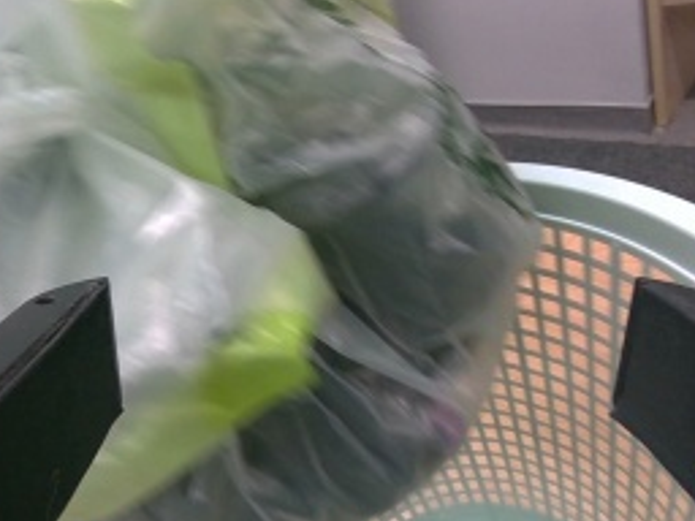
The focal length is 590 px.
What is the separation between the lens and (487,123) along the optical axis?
183.0 centimetres

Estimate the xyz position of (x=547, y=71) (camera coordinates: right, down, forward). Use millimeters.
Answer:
(532, -506, 1609)

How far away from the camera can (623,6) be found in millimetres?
1387

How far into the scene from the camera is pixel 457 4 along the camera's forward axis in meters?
1.612

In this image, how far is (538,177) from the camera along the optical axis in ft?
0.796

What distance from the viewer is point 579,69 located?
1.554 metres

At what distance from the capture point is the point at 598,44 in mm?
1480

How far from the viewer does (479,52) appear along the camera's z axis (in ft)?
5.514

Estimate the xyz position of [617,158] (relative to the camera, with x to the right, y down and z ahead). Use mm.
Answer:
(676, -256, 1515)

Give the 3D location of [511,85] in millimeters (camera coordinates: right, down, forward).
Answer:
(463, -496, 1698)

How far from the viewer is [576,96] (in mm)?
1609

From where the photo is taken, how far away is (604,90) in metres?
1.560
